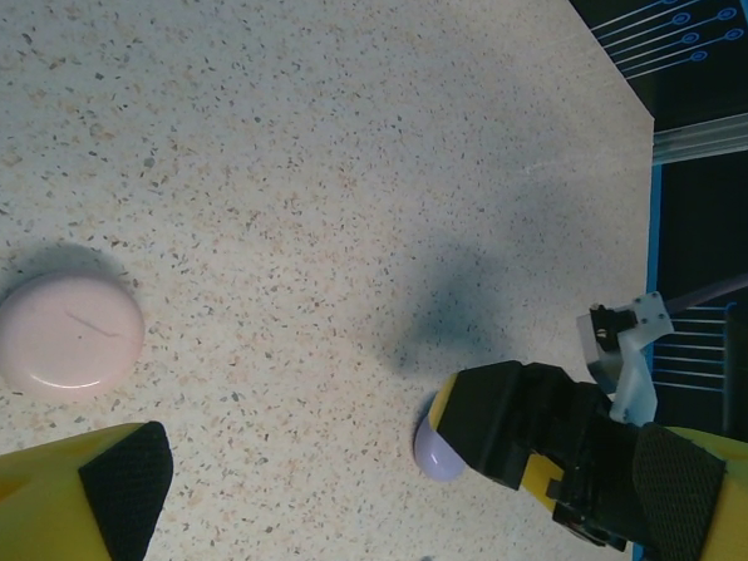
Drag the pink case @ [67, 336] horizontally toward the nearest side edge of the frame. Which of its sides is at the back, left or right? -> right
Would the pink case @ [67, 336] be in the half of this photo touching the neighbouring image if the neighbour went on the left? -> yes
